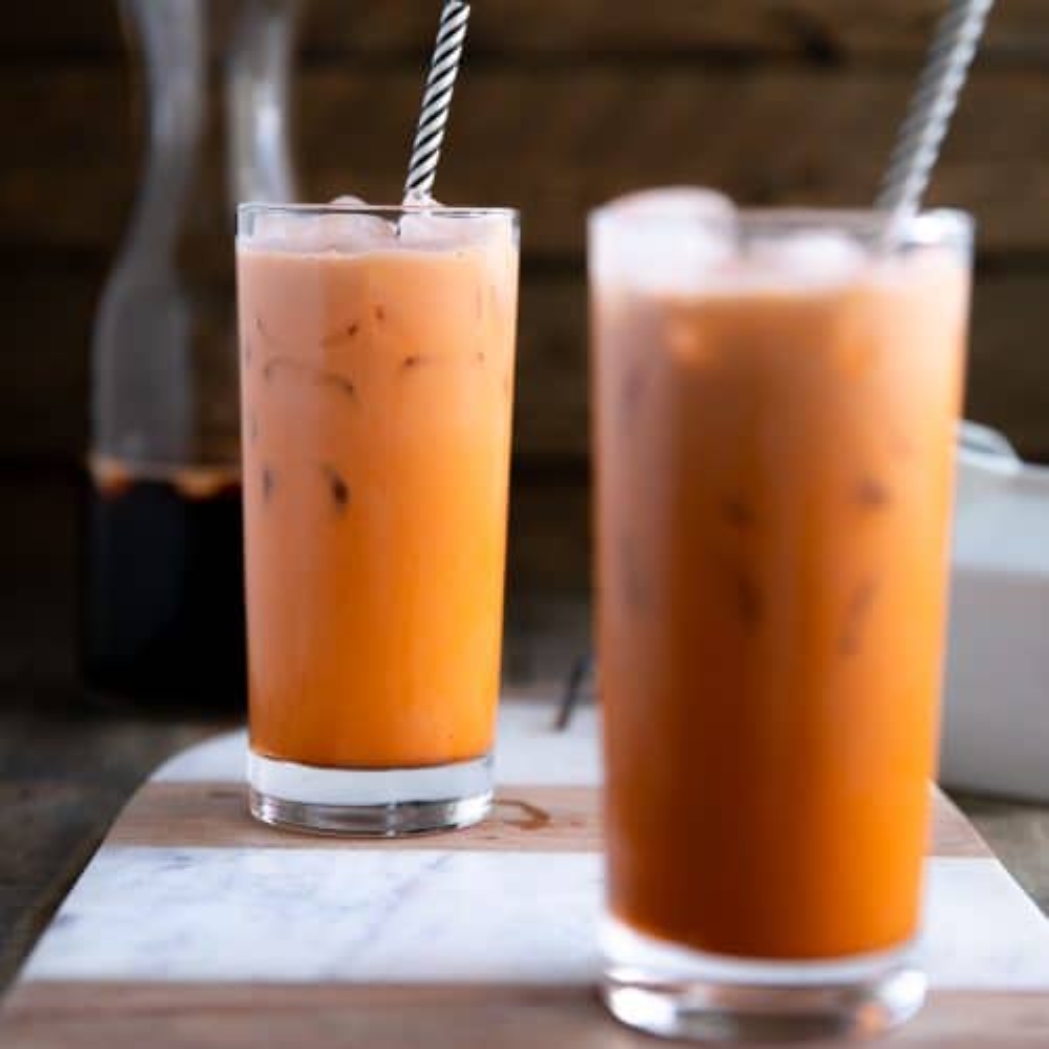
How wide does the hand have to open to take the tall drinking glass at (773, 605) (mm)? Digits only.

63

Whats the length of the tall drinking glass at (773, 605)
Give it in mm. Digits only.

151

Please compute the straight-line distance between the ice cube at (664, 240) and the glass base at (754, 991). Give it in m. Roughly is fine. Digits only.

0.14

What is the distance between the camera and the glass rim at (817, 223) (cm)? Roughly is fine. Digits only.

55

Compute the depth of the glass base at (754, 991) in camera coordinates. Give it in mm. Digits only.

568

